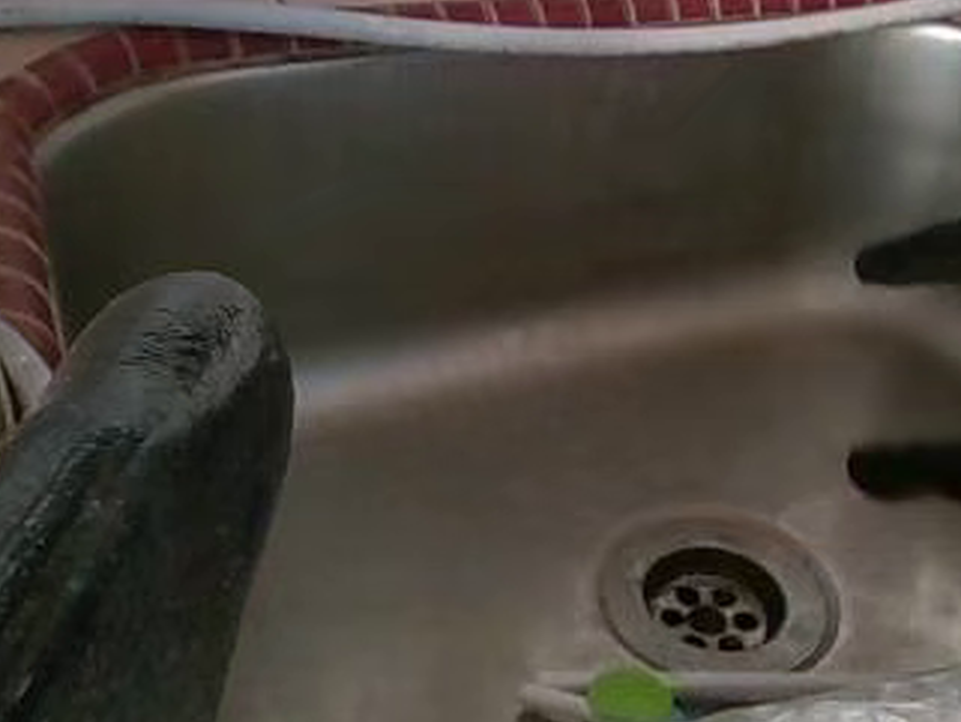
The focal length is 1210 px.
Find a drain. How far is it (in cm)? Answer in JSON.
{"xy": [705, 585], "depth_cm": 43.9}
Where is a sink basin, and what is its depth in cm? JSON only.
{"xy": [597, 361], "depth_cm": 52.2}
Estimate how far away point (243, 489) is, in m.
0.087
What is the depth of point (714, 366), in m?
0.536
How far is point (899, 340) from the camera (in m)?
0.556
